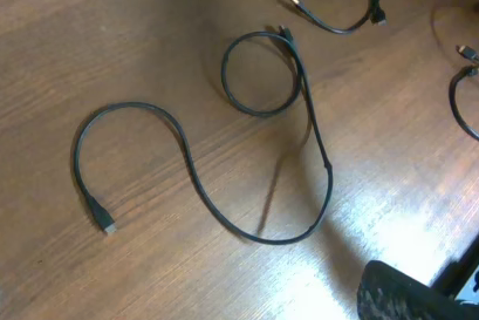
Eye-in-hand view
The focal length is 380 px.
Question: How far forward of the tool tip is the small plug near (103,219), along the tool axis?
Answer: 26.6 centimeters

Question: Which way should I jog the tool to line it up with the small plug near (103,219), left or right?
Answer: left

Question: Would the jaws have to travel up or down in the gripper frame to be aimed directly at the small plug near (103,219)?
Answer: down

